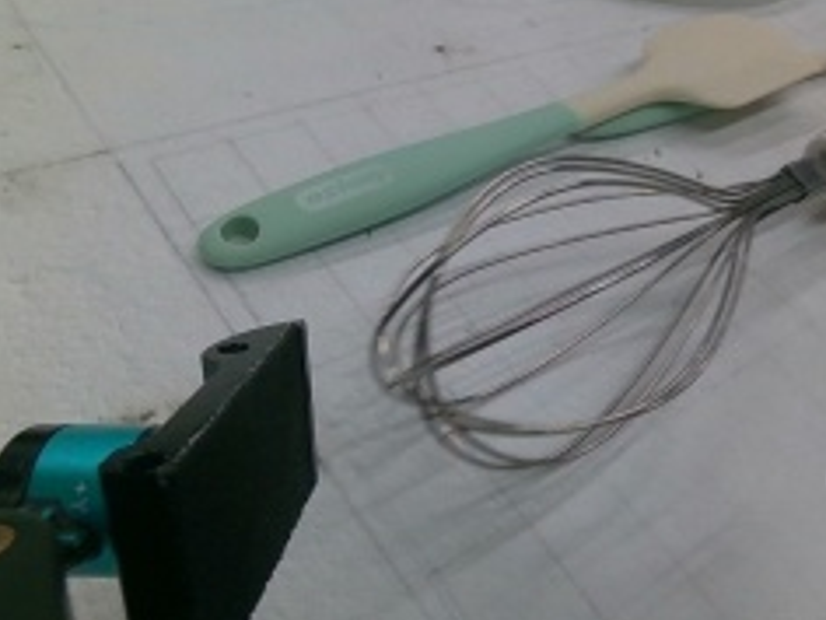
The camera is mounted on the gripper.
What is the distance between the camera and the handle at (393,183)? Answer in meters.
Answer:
0.178
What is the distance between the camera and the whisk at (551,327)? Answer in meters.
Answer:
0.172
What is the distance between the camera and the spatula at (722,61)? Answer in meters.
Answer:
0.242
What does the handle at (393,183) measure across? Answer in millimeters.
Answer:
15
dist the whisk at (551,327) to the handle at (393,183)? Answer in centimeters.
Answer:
5.0
